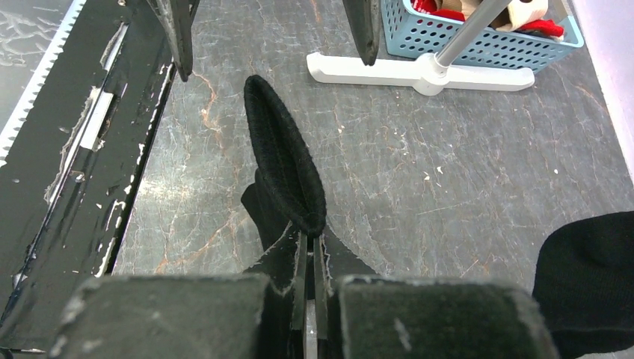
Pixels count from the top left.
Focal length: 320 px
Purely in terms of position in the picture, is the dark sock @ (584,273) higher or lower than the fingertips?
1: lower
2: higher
1
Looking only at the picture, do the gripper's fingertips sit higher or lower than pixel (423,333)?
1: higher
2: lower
1
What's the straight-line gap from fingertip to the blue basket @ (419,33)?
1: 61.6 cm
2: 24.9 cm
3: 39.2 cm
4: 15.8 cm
3
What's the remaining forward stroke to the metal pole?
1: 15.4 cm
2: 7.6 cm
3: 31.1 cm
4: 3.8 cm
3
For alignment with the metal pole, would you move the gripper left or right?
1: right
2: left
1
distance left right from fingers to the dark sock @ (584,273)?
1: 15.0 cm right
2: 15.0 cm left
1
